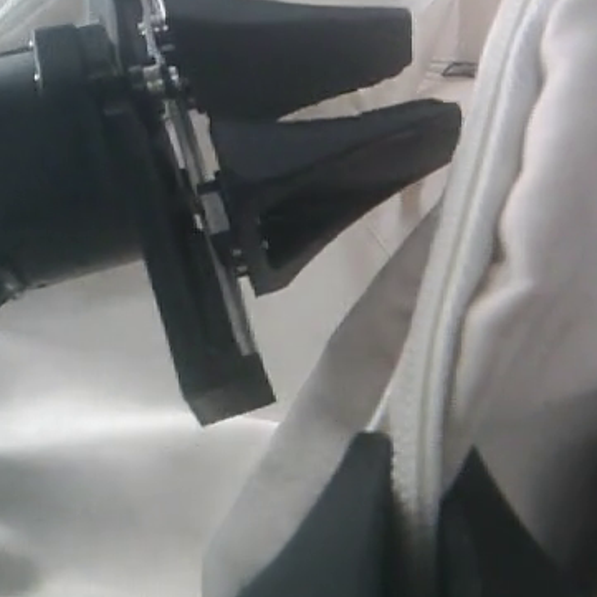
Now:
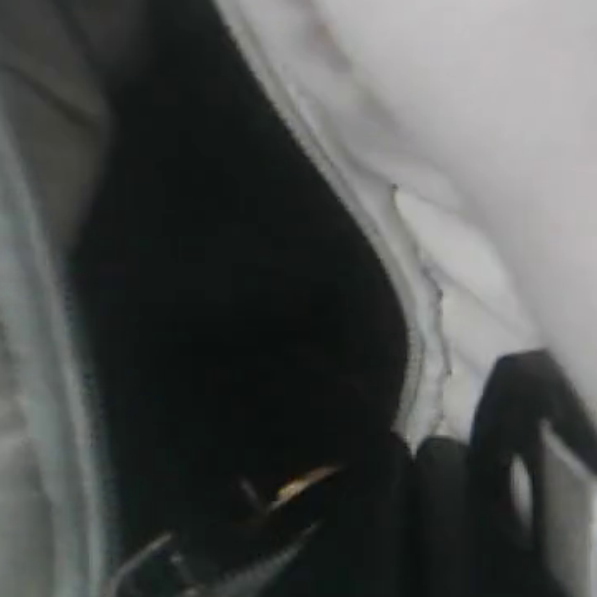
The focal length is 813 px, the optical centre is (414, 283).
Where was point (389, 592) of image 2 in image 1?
on the gripper
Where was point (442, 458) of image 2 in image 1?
on the gripper
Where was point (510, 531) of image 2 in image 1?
on the gripper
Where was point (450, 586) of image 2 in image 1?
on the gripper
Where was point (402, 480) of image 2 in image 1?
on the gripper
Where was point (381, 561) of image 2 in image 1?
on the gripper
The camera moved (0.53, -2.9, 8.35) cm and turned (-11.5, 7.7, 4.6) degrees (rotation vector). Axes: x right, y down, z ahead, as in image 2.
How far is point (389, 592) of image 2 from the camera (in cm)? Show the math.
Match in image 1: it moves with the camera, so can't triangulate
Estimated depth: about 7.7 cm
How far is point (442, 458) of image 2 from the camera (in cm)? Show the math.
Match in image 1: it moves with the camera, so can't triangulate
Estimated depth: about 10.8 cm
